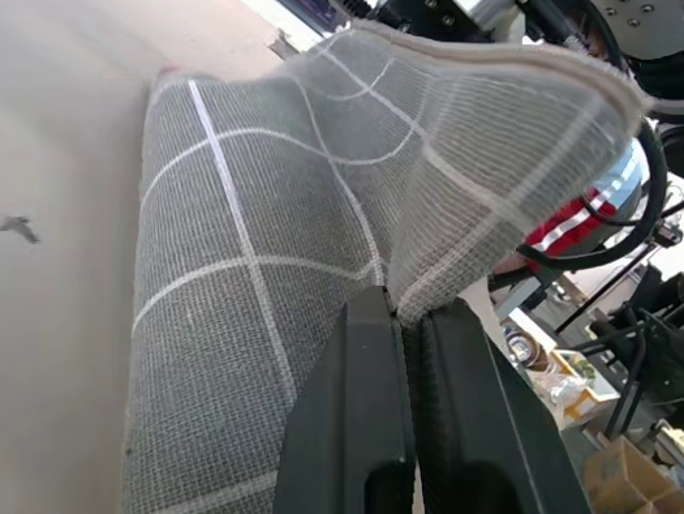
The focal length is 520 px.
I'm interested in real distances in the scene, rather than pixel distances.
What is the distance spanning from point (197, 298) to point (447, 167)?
5.6 cm

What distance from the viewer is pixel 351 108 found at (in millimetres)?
154

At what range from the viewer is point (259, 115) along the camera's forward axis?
152 mm

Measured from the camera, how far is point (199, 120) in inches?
5.64

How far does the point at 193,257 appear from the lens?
0.111 meters

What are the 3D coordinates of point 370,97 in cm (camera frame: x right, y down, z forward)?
(0.8, -4.6, 14.8)

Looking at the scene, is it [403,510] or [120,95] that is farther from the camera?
[120,95]

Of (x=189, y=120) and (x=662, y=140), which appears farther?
(x=662, y=140)

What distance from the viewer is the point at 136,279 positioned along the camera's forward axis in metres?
0.118

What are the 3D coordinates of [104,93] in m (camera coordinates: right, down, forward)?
(-0.090, -0.062, 0.197)

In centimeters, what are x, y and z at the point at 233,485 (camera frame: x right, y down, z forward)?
(-1.7, 3.7, 8.2)

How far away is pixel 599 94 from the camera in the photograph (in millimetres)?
65

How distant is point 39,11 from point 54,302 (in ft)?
0.573

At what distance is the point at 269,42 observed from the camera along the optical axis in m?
0.519

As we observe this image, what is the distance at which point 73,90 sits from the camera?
183 mm

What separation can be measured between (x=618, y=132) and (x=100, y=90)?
0.189 meters

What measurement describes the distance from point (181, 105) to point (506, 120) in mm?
105

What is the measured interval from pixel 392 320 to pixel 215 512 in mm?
41

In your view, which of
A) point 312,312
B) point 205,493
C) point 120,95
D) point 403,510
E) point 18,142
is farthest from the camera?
point 120,95

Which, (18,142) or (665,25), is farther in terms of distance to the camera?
(665,25)

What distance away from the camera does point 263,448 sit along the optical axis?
0.086 m

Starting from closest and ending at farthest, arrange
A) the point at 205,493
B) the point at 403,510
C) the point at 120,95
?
the point at 403,510, the point at 205,493, the point at 120,95
